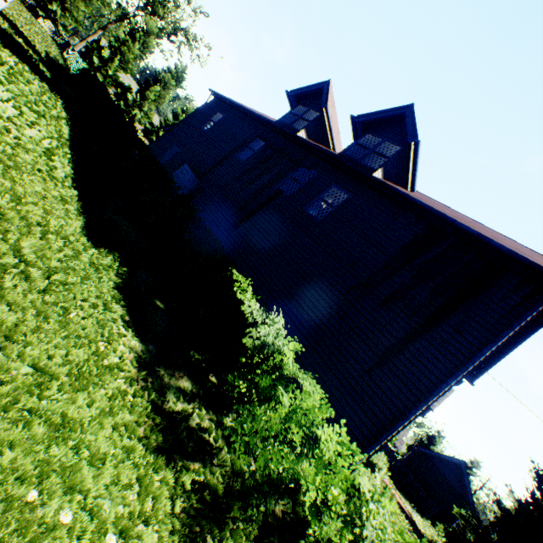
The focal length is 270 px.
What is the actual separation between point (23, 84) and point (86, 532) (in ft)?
27.1

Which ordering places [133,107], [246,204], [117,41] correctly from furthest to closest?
[133,107]
[117,41]
[246,204]

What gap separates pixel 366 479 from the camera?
131 inches

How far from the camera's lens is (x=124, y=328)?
11.4 feet

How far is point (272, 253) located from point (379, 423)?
6055mm

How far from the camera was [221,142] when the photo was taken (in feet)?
49.5

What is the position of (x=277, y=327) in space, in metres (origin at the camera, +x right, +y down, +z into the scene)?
(0.08, 0.87, 4.18)

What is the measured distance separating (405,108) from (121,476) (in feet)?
44.1

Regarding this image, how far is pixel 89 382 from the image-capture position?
2.38 m

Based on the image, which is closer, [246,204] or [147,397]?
[147,397]

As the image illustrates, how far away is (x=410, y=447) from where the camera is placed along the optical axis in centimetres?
4825

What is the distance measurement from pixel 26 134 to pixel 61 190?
1.58m

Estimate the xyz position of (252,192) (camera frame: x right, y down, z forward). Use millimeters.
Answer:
(-846, -3515, 12031)

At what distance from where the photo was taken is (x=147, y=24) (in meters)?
34.1

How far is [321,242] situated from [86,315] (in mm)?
7627

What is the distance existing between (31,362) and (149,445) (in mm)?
1261

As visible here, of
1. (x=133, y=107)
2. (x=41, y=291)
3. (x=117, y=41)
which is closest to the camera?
(x=41, y=291)

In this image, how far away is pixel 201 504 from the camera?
8.59ft

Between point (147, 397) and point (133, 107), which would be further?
point (133, 107)

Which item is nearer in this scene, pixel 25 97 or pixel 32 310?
pixel 32 310

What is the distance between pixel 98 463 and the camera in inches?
79.4

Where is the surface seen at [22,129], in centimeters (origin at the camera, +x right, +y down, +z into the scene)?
(-394, -225, 430)

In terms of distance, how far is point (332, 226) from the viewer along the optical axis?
955 centimetres
